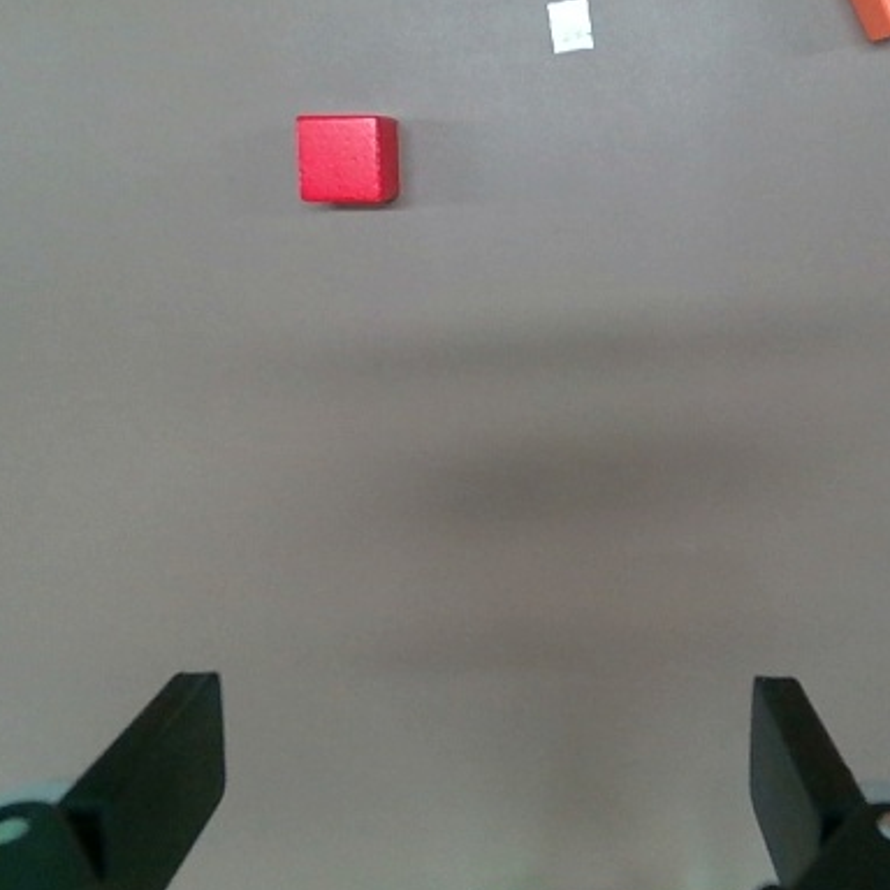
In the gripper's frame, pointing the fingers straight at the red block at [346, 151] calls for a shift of 10.7cm left and 15.0cm up.
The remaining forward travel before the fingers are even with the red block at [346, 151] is 37.0cm.
